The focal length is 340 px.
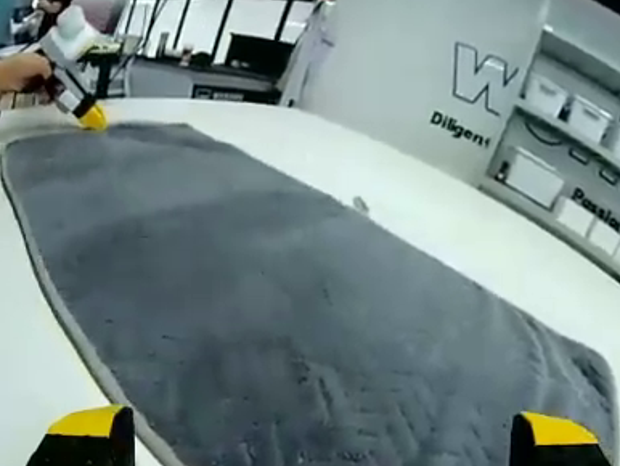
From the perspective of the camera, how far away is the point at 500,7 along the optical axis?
77.80 inches

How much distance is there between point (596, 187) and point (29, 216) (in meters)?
3.013

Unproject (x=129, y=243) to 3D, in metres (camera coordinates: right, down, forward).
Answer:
(-0.134, 0.006, 0.226)

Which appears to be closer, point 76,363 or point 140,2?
point 76,363

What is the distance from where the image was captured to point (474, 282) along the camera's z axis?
343mm

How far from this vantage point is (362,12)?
247.4 cm

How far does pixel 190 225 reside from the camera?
27.2 centimetres

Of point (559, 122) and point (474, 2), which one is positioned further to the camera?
point (474, 2)

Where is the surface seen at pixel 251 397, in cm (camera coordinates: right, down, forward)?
(-2.9, 8.0, 15.1)

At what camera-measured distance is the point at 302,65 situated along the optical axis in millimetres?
2536

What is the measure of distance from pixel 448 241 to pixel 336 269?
9.83 inches

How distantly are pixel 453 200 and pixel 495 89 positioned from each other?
7.120ft

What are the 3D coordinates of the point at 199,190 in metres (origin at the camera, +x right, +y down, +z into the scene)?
(-0.114, -0.045, 0.338)

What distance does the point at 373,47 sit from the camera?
2.548 meters

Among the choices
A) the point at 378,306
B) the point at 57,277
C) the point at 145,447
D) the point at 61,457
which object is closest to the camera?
the point at 61,457

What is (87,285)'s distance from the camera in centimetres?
17.8

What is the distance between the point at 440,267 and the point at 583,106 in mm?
2166

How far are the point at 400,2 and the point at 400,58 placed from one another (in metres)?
0.539

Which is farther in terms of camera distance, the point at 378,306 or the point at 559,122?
the point at 559,122

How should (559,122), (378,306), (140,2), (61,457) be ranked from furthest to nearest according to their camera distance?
(140,2)
(559,122)
(378,306)
(61,457)

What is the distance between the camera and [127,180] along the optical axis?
31.3cm

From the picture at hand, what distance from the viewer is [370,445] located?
141 millimetres

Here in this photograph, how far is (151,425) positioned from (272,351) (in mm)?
80
